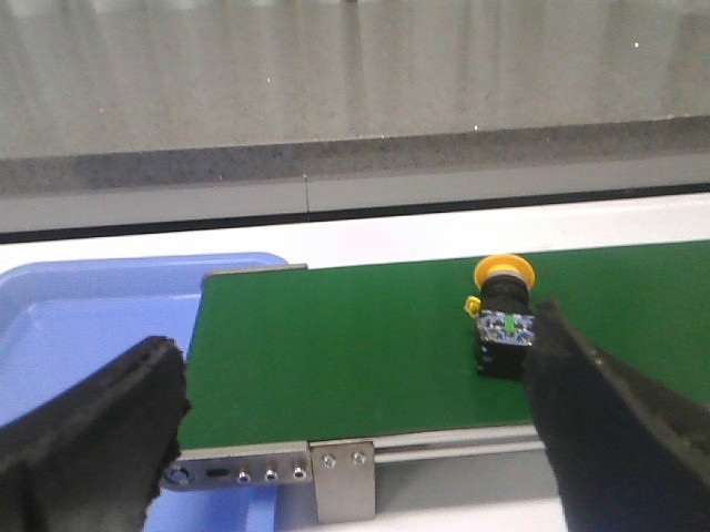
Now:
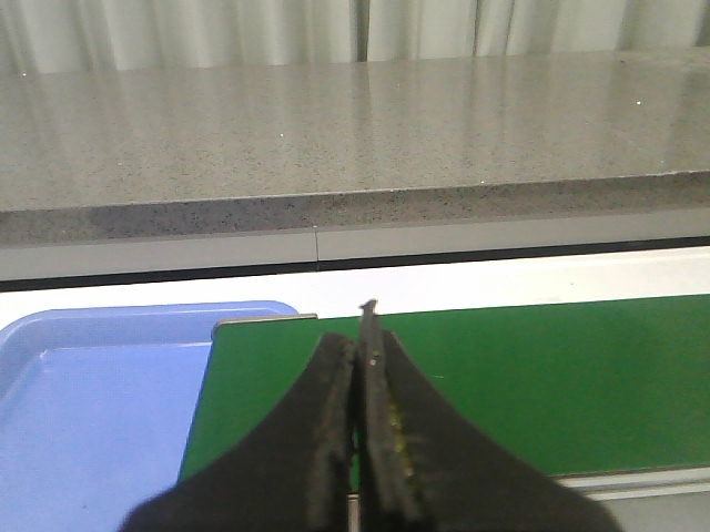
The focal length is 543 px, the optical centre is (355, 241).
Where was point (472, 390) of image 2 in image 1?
[463, 337]
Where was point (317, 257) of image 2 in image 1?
[308, 208]
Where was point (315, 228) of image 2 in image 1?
[305, 178]
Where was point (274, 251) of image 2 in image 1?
[263, 201]
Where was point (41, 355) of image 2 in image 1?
[30, 308]
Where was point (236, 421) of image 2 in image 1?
[228, 371]
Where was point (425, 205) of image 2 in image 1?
[417, 153]
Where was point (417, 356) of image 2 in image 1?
[409, 304]
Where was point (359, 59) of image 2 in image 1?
[349, 0]
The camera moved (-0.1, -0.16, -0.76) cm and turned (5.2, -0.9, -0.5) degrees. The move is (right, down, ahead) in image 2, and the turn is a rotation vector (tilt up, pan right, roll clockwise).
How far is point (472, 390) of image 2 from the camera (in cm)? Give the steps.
In image 1: (463, 337)
Lens distortion: small
Corrected for the turn = (463, 337) rotated by (-5.2, 0.9, 0.5) degrees = (473, 390)
Disparity in x = 473 − 472 = 1 px, too small to triangulate
Depth by eye ≈ 34.8 cm
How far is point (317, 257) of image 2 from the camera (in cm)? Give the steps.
In image 1: (308, 208)
Lens distortion: small
Corrected for the turn = (308, 208) rotated by (-5.2, 0.9, 0.5) degrees = (317, 257)
Disparity in x = 317 − 317 = 0 px, too small to triangulate
Depth by eye ≈ 59.5 cm
